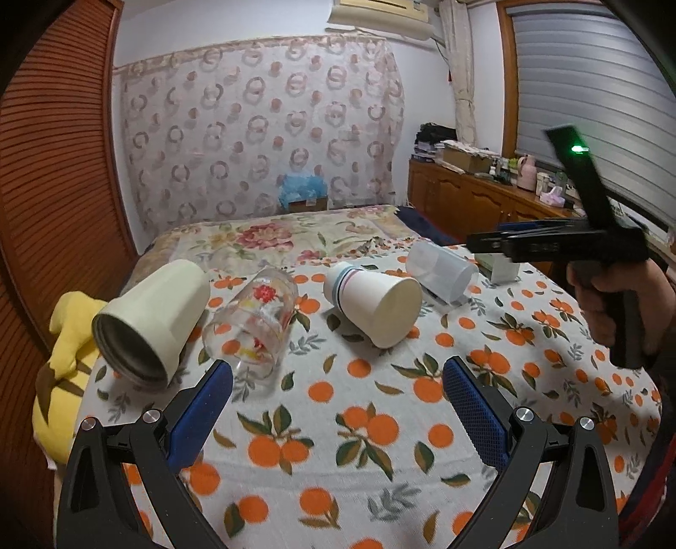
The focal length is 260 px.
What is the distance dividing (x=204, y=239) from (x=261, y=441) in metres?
1.179

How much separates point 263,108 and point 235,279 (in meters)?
1.877

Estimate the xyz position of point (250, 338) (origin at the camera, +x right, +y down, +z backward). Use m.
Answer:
(-0.089, 0.052, -0.251)

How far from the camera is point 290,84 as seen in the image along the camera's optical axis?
1.525 m

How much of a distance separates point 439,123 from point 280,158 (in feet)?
4.979

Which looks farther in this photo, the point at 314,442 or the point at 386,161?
the point at 386,161

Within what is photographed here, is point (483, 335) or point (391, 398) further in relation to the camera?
point (483, 335)

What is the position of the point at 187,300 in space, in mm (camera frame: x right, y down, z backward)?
(-148, 13, -225)

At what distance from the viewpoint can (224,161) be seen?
1.712 meters

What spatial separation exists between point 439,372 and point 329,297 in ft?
0.445

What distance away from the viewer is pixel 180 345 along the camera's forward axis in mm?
202

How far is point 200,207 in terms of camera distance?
6.012ft

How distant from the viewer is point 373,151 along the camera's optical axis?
6.447ft

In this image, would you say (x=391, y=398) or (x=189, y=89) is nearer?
(x=391, y=398)

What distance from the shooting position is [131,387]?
7.27 inches

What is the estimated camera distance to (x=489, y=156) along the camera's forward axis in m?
1.470

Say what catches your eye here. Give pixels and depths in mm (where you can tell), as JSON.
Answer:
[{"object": "orange-print cloth", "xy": [380, 465], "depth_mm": 149}, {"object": "paper cup", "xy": [372, 304], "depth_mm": 215}, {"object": "cream tumbler", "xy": [148, 321], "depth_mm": 165}, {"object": "glass", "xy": [249, 321]}]

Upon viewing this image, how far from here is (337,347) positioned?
0.247 meters
